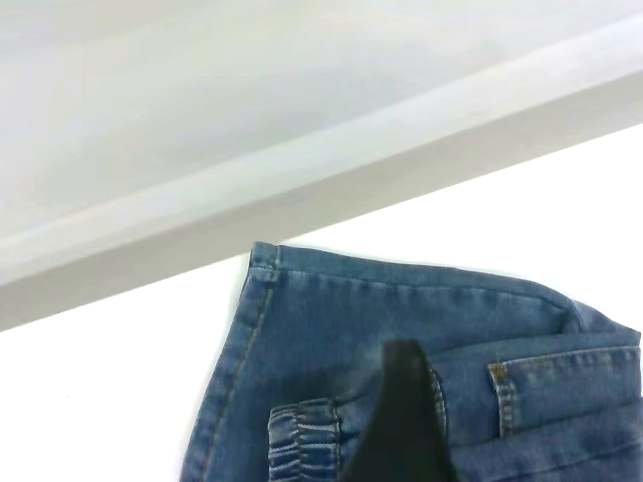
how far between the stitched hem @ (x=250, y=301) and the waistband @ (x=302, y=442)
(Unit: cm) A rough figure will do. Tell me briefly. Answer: Estimated: 10cm.
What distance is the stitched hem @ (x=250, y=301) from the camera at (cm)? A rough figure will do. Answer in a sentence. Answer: The camera is 42cm from the stitched hem @ (x=250, y=301).
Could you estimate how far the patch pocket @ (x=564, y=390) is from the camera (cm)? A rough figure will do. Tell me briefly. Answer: 40cm from the camera.
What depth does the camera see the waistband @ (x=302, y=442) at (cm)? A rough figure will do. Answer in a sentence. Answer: It's roughly 40cm from the lens.
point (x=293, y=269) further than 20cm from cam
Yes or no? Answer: yes
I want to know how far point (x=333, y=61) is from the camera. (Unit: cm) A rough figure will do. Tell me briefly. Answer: 42cm from the camera.
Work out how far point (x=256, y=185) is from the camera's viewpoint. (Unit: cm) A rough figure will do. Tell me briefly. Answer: Close to 45cm.
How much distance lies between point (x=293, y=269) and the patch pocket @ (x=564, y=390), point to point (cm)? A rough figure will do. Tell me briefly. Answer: Roughly 19cm in a straight line.
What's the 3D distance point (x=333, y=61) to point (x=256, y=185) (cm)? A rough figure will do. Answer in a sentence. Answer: My estimate is 10cm.
